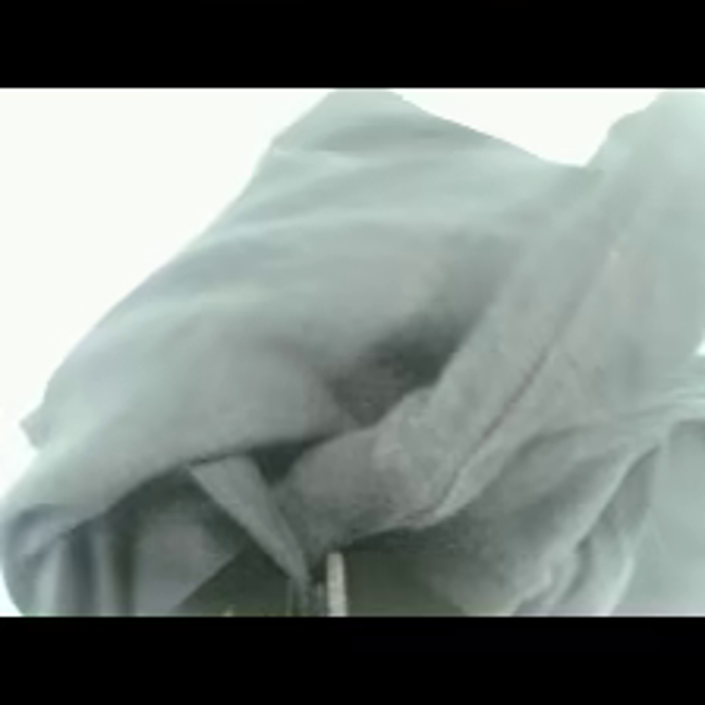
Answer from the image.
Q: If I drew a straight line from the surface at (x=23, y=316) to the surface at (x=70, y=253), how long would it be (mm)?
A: Approx. 41 millimetres.
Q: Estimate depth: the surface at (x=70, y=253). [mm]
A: Approx. 346 millimetres.
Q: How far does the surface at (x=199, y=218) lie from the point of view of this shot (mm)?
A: Approx. 329 millimetres.
